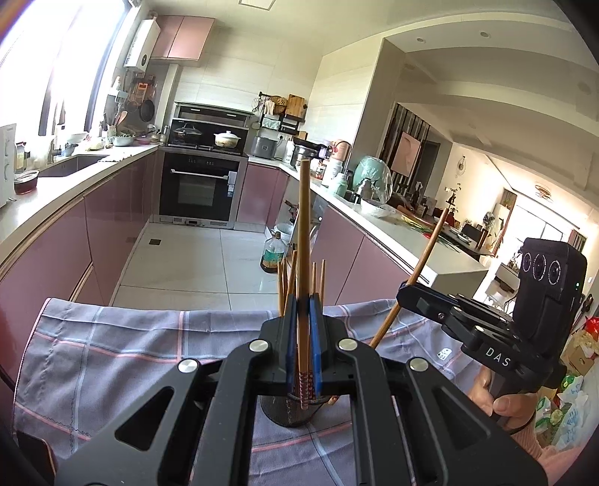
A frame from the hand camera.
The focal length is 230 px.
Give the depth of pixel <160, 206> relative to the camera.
Approx. 1.99 m

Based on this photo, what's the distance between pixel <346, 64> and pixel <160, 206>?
Approx. 2.36 m

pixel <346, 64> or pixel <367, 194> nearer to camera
Pixel <367, 194>

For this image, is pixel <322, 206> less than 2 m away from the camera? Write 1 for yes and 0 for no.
1

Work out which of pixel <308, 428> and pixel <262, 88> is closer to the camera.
Pixel <308, 428>

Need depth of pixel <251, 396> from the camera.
Approx. 0.06 m

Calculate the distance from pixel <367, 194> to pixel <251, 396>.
Approx. 1.43 m

